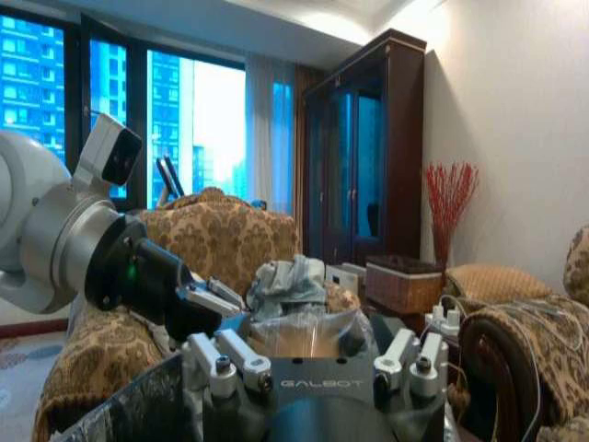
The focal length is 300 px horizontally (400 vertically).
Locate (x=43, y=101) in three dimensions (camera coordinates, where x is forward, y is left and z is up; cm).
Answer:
(293.2, 250.4, 91.2)

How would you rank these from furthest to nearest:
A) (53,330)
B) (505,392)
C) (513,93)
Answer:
(53,330), (513,93), (505,392)

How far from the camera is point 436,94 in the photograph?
2.485m

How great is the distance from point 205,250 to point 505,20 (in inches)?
88.27

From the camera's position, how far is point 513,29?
1.956 metres

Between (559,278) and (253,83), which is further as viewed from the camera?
(253,83)

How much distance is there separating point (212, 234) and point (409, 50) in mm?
1996

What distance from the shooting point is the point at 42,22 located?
2.879 metres

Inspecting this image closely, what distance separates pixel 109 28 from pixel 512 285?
12.564ft

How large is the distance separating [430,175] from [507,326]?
1.221m

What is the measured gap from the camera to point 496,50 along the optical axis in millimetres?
2058

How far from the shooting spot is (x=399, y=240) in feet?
8.376

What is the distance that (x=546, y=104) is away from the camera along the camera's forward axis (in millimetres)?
1808

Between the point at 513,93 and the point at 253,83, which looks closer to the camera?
the point at 513,93

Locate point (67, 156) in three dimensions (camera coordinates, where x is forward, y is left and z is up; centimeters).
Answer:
(298.8, 231.5, 52.0)

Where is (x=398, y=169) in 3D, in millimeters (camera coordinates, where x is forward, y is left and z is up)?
(2498, -844, 347)

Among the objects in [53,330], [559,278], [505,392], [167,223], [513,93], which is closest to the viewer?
[505,392]

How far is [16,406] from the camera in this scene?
2.149 m

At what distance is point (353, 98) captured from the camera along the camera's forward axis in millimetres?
2875

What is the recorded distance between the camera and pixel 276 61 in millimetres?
3763

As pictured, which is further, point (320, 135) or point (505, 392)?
point (320, 135)

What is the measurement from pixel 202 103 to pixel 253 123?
625 mm

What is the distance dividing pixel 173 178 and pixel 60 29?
6.018ft
